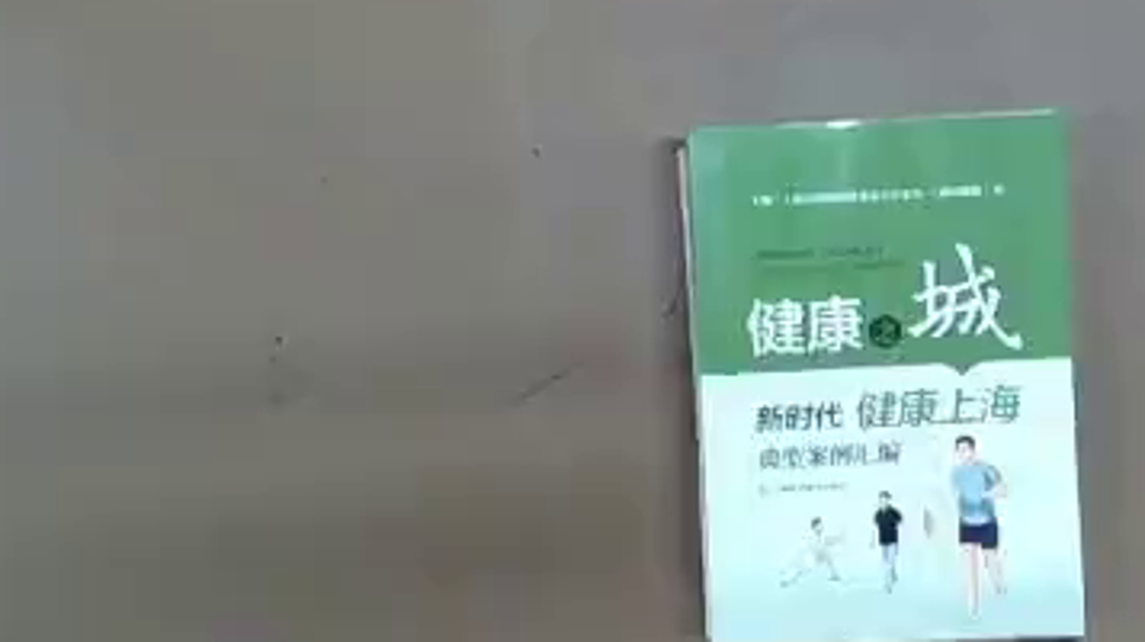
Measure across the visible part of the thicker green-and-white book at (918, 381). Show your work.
Real size ≈ 17.5 cm
Edges: (694, 392), (1072, 374)
Apparent size = √((1072 − 694)² + (392 − 374)²) = 378 px
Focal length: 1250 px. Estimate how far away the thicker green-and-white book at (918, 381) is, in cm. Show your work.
Depth = focal length × real size / apparent size = 1250 × 17.5 / 378 = 57.9 cm
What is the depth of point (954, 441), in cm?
57.2
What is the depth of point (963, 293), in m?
0.571
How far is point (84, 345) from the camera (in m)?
0.603
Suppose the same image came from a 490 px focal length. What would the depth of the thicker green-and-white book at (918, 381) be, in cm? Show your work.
Depth = focal length × real size / apparent size = 490 × 17.5 / 378 = 22.7 cm
